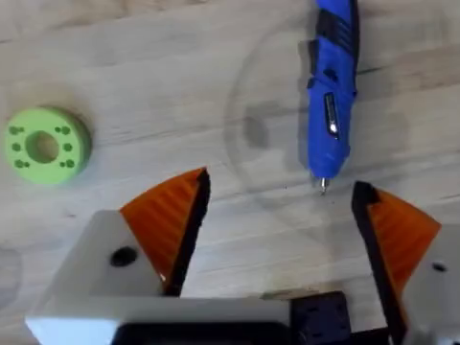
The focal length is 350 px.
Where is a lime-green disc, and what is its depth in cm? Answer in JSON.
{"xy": [39, 126], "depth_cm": 38.8}
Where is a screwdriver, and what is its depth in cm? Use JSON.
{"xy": [335, 44], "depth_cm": 35.7}
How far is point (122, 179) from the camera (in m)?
0.423
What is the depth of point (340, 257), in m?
0.453
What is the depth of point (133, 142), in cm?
41.3
